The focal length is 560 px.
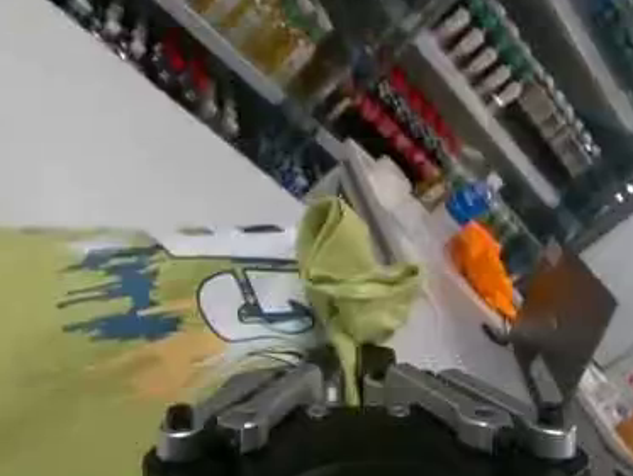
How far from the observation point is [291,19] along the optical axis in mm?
1281

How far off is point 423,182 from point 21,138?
4.638 feet

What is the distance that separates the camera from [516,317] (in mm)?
1209

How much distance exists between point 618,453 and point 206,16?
149.8 cm

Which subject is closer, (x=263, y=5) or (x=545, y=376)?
(x=545, y=376)

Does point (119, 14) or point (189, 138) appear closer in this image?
point (189, 138)

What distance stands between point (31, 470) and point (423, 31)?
1353 mm

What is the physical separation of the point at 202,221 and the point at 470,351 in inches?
22.55

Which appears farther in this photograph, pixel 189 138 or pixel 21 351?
pixel 189 138

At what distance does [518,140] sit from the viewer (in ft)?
5.613

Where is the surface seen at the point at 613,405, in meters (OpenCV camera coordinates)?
(0.899, 0.505, 1.708)

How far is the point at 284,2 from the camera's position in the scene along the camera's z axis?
1.266 m

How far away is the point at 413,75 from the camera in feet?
5.613

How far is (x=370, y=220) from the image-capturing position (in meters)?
1.120

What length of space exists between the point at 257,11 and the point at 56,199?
3.356 feet

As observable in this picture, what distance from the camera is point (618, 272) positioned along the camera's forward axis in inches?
95.12

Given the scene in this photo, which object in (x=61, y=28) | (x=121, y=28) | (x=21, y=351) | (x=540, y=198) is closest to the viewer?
(x=21, y=351)

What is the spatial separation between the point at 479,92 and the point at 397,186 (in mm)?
501

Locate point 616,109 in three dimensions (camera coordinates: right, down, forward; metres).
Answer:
(0.961, -0.410, 1.773)

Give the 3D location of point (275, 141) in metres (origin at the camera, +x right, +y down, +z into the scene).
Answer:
(-0.097, -0.229, 1.329)

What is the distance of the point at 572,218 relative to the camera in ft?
5.898

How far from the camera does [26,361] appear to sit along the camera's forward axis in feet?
0.811

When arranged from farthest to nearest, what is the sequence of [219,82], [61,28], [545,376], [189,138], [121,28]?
[219,82], [121,28], [545,376], [189,138], [61,28]
